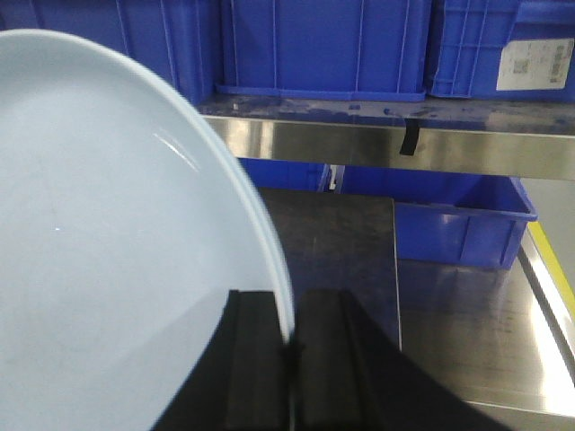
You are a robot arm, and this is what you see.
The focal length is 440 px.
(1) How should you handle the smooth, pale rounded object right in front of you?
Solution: Gently, without squeezing or knocking it
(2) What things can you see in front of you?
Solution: I can see a large pale rounded object, dark gripper parts, blue plastic containers, metal surfaces and a white label.
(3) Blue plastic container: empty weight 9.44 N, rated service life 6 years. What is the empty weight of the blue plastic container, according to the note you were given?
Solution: 9.44 N
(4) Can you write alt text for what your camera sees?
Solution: A large, smooth white rounded object looms at the left in front of metal surfaces and blue plastic containers.
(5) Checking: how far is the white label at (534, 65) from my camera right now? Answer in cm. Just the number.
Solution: 68.6
